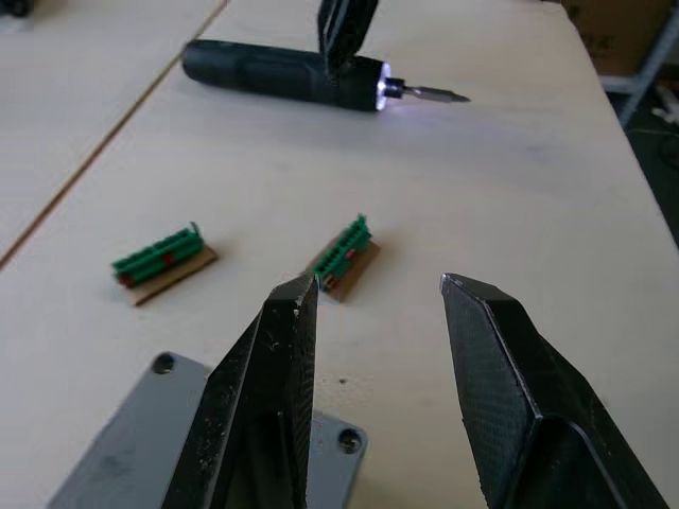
From the lens, pixel (321, 44) is about 29.5 cm away.
From where the picture was taken, pixel (33, 35) is about 36.3 cm away.
The camera depth at pixel (337, 256) is 22.1 cm.
Pixel (337, 256) and pixel (33, 35) are 36.2 cm apart.
From the lens, pixel (558, 378) is about 6.2 cm away.
